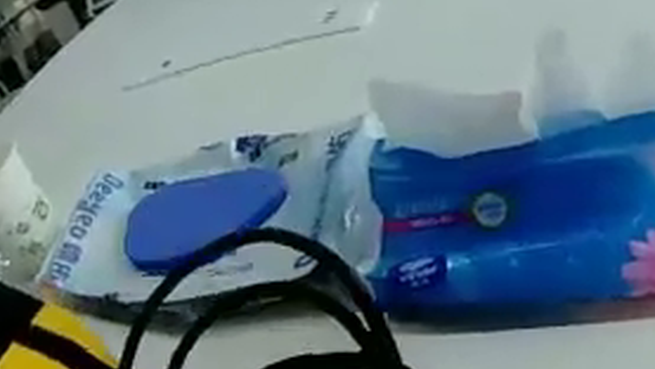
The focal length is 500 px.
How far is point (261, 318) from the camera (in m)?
0.232
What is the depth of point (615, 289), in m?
0.175
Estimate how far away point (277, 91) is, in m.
0.387
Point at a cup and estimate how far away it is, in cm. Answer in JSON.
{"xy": [1, 199], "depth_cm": 26.1}
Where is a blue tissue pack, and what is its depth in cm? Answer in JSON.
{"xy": [573, 216], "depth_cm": 18.4}
